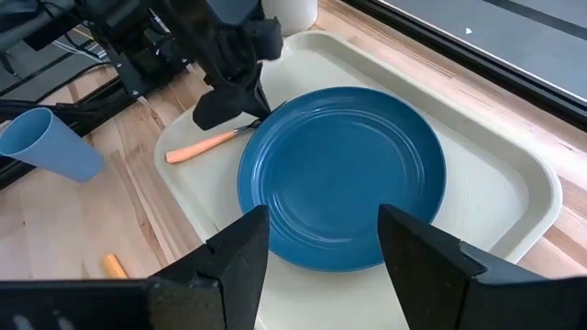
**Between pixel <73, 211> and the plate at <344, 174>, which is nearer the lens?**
the plate at <344, 174>

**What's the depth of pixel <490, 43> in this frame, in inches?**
59.0 in

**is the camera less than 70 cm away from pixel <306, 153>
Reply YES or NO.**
YES

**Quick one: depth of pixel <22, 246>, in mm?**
446 mm

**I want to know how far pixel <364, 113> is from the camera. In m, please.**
0.404 m

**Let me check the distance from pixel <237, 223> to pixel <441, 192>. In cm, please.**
29.4 cm

